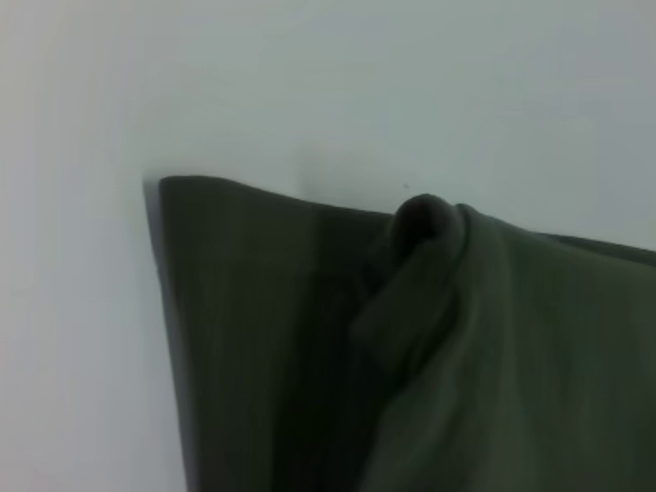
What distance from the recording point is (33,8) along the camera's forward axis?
0.716 ft

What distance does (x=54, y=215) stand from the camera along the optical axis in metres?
0.204

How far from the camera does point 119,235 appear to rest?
0.212 metres

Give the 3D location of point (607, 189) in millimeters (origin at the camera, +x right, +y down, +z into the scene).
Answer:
(89, -18, 324)

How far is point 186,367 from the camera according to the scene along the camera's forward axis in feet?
0.692

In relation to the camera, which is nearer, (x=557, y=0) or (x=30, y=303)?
(x=30, y=303)

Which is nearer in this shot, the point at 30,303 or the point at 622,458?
the point at 30,303

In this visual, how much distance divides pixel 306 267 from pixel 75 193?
0.190 feet

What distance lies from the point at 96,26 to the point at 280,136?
0.052 meters

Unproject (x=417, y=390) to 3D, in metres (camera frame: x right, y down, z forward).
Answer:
(0.019, 0.031, 0.214)

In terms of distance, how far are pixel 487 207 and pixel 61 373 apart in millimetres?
140

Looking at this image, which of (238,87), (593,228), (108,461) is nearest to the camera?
(108,461)

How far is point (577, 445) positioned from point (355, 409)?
63 mm

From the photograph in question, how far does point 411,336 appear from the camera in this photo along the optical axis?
21.7cm

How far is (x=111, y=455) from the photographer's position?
0.636 feet

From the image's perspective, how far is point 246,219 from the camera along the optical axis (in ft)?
0.755

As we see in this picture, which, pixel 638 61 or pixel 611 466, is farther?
pixel 638 61

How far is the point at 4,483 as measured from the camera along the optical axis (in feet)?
0.591

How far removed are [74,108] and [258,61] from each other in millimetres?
56

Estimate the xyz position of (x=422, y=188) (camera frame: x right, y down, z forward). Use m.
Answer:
(0.026, -0.016, 0.273)

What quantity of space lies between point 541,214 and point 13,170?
16.1 cm

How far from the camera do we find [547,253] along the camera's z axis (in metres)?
0.251

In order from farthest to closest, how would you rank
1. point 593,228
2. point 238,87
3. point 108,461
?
point 593,228, point 238,87, point 108,461
